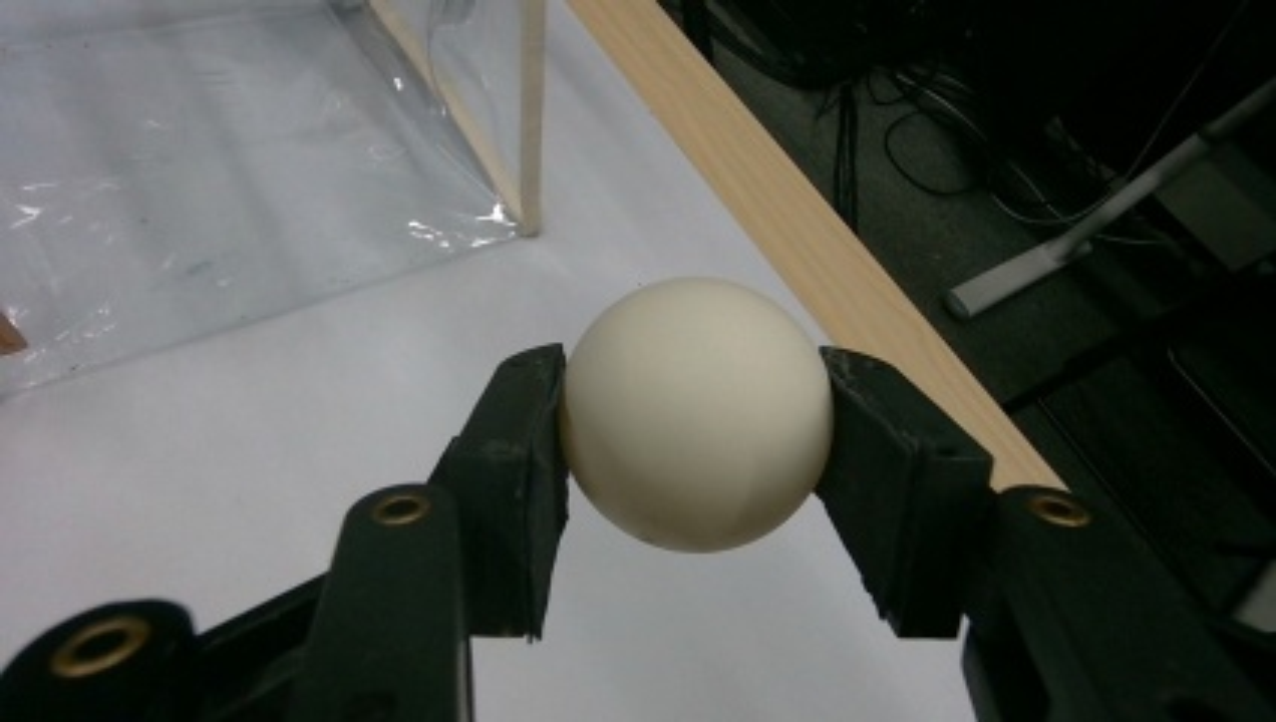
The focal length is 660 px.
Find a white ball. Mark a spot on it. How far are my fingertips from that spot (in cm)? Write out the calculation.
Where the fingertips would meet: at (688, 410), depth: about 11.2 cm
White ball: at (696, 398), depth: about 8.4 cm
Ahead = object depth - fingertip depth = 8.4 - 11.2 = -2.8 cm
Right of the fingertips: about -0.1 cm
Down from the fingertips: about -0.4 cm
Distance = sqrt(ahead^2 + right^2 + down^2) = sqrt((-2.8)^2 + (-0.1)^2 + (-0.4)^2) = 2.8 cm
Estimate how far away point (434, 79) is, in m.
0.354
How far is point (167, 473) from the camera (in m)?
0.256
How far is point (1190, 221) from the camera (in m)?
1.236
